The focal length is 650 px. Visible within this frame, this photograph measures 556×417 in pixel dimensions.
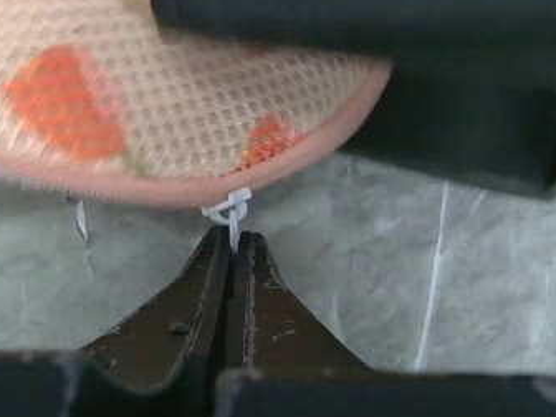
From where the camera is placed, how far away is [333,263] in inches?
8.50

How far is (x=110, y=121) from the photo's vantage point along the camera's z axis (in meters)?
0.111

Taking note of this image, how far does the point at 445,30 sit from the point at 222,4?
1.33 inches

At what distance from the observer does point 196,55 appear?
116 millimetres

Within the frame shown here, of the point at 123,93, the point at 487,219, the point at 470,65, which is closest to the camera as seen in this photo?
the point at 470,65

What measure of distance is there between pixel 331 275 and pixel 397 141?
0.062 meters

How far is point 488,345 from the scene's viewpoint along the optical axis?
24.1 centimetres

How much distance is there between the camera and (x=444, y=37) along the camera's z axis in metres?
0.085

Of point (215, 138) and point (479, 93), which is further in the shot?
point (479, 93)

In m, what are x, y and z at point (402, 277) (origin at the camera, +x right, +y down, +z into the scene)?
(0.043, 0.024, 0.227)

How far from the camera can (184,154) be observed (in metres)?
0.119

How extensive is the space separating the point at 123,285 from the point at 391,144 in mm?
85

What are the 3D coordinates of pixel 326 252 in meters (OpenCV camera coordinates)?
(0.016, 0.014, 0.215)

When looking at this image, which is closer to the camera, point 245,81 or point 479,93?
point 245,81

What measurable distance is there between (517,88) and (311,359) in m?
0.115

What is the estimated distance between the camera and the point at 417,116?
0.556 ft

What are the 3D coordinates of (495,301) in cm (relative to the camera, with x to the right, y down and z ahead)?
(8.1, 3.4, 24.4)

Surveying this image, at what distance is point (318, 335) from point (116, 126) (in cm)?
5.1

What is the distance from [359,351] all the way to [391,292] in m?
0.023

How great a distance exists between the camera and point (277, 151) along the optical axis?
130mm

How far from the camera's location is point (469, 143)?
0.167 meters

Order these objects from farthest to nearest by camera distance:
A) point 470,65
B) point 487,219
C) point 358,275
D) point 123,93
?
point 487,219
point 358,275
point 123,93
point 470,65

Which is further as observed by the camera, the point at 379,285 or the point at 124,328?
the point at 379,285
